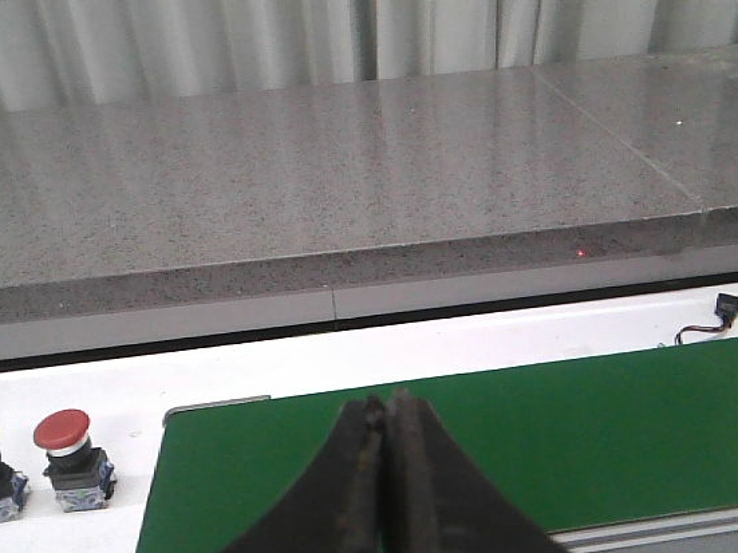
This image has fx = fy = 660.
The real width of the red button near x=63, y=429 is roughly 3.7 centimeters.
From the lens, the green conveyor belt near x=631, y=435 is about 43.6 centimeters away.
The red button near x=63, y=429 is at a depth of 47.2 centimeters.
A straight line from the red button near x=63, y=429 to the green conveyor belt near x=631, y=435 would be 39.4 centimeters long.
